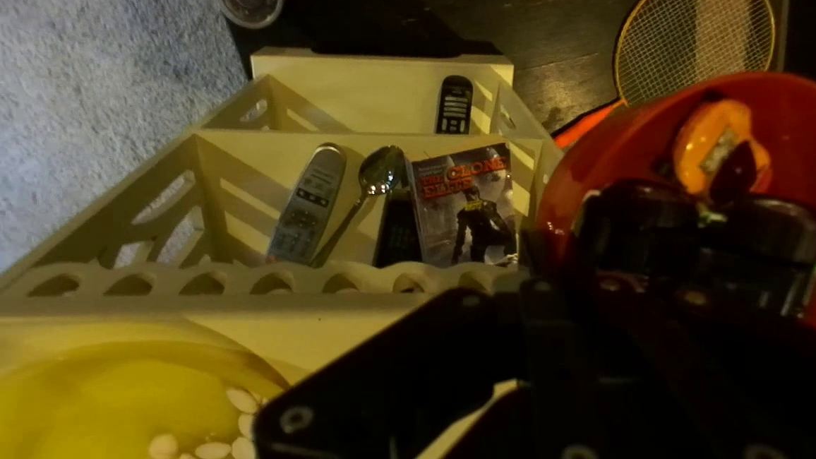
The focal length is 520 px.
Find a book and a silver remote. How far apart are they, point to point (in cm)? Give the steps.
Book: at (462, 203), depth ≈ 55.7 cm
Silver remote: at (312, 200), depth ≈ 56.3 cm
Difference in the image plane ≈ 16.4 cm
Depth difference = 56.3 - 55.7 = 0.6 cm
Total distance = √(difference in the image plane² + depth difference²) = √(16.4² + 0.6²) = 16.4 cm
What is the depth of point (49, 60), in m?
1.295
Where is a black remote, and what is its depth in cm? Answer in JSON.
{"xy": [456, 94], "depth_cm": 85.9}
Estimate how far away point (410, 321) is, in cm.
11.4
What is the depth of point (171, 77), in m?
1.330
